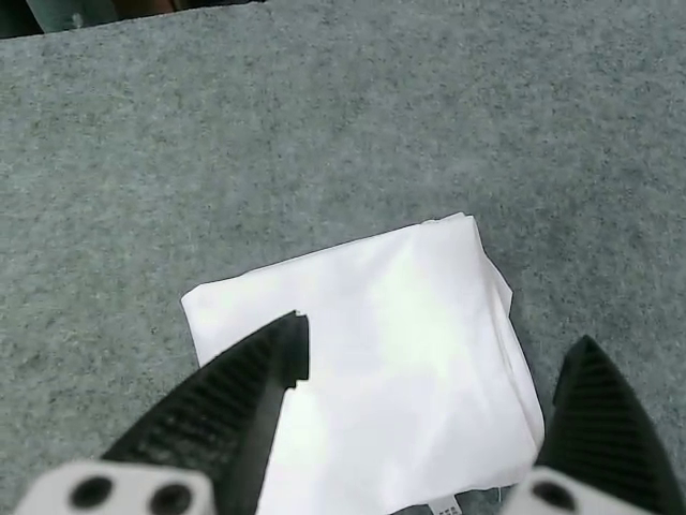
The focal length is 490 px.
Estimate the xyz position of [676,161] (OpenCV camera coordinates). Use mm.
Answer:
(218, -58, 313)

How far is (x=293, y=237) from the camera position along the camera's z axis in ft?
0.982

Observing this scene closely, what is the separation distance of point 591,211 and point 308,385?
0.666 ft

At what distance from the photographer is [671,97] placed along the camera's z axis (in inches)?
12.77

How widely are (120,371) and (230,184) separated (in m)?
0.128

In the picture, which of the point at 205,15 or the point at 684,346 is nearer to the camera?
the point at 684,346

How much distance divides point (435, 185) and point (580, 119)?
10.7 cm

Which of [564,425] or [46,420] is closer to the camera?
[564,425]

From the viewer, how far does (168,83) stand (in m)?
0.326

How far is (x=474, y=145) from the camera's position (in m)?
0.316

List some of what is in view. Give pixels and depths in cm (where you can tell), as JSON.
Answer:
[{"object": "folded white cotton shirt", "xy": [408, 354], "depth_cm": 25.7}, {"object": "small white sewn-in label", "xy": [447, 503]}]

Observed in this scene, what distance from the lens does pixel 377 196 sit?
1.003ft

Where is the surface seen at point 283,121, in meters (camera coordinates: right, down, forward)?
(-0.035, -0.085, 0.320)

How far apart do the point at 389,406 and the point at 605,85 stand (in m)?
0.255

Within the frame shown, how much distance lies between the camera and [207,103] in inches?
12.70

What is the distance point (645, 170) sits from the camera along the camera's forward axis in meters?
0.311

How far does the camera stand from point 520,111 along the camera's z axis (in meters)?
0.322
